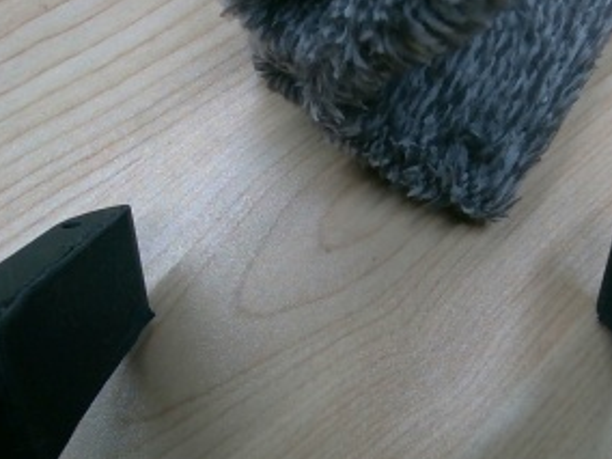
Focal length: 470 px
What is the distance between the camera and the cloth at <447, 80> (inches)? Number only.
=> 3.6
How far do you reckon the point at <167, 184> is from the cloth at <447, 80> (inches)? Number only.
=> 2.6
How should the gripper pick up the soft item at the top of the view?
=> Close the jaws gently on a raised fold and lift slowly so it doesn't slip.
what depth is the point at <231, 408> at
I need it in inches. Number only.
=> 3.5
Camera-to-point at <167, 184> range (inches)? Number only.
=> 4.3
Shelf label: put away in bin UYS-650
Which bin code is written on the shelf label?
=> UYS-650
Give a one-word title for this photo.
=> Fuzzy
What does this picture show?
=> A grey, fluffy piece of fabric lies on a light wood-grain surface, with dark gripper fingers at the left and right edges.
